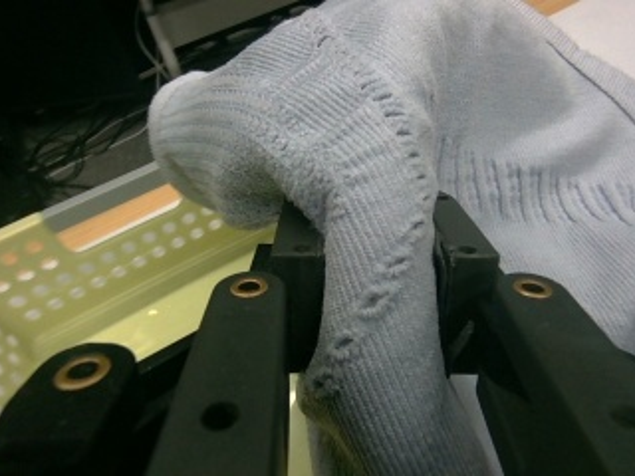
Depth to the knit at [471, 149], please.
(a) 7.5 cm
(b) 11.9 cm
b
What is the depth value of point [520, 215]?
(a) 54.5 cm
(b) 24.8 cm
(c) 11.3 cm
c
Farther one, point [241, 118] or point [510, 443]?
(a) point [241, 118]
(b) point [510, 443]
a
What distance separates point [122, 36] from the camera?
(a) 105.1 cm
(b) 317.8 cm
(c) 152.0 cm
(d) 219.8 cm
c
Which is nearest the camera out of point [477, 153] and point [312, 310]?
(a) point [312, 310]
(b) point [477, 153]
a
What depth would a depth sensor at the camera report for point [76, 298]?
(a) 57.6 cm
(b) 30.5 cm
b
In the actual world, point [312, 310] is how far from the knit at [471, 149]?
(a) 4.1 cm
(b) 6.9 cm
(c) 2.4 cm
b
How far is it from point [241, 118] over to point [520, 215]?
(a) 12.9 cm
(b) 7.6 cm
b
